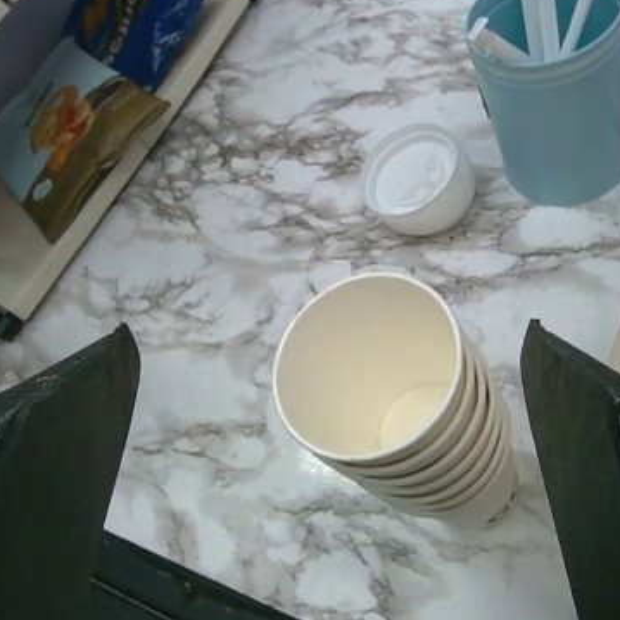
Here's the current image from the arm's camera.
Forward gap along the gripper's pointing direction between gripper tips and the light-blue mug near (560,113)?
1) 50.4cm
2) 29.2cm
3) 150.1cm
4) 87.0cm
2) 29.2cm
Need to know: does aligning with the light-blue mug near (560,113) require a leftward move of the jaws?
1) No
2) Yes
1) No
